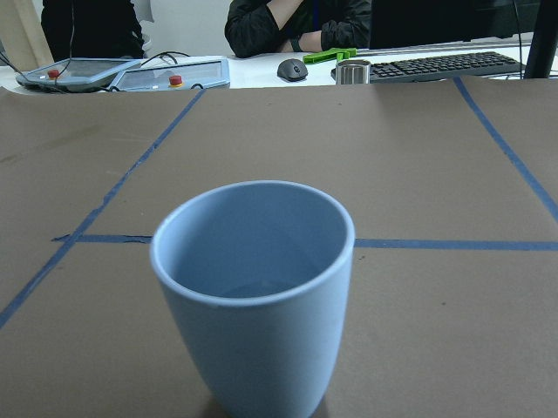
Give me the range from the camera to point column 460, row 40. Seen from the camera, point column 460, row 40 lies at a depth of 703 mm.
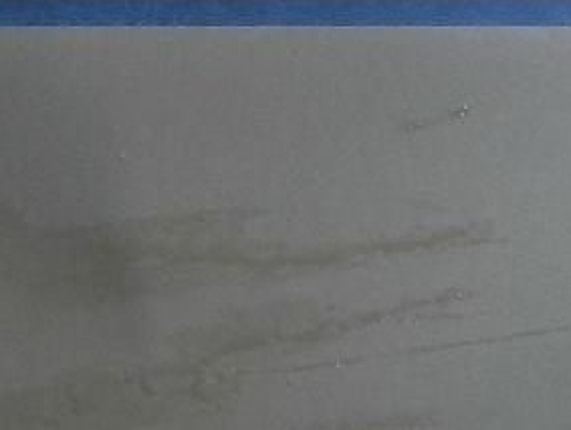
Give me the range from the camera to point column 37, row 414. Seen from the camera, point column 37, row 414 lies at a depth of 285 mm.
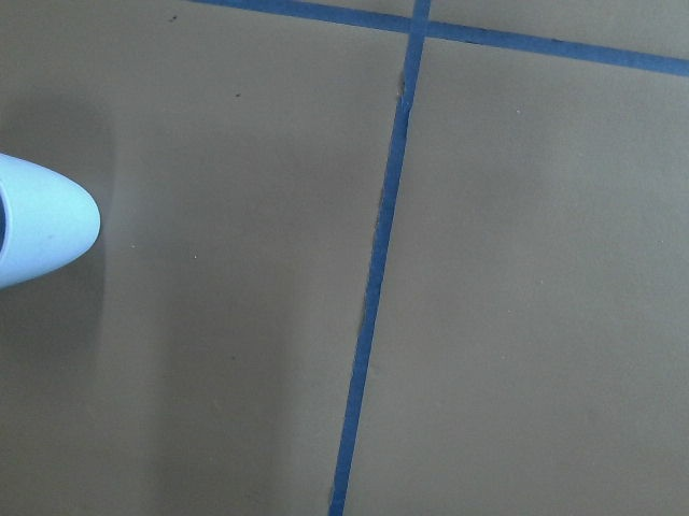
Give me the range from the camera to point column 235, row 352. Seen from the camera, point column 235, row 352 lies at a depth of 342 mm.
